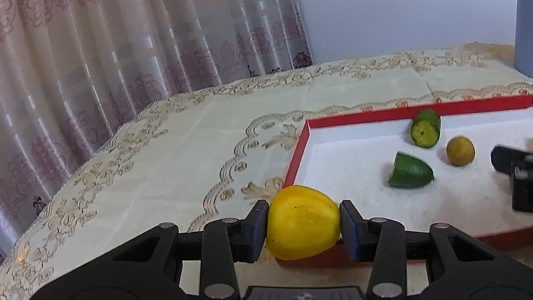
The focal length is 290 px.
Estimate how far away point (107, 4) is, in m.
0.67
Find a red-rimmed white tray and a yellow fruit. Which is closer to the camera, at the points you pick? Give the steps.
Red-rimmed white tray: pixel (343, 155), depth: about 32.5 cm
Yellow fruit: pixel (303, 217), depth: about 13.2 cm
Depths: 13.2 < 32.5
Closer: yellow fruit
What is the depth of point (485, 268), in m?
0.06
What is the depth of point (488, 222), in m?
0.20
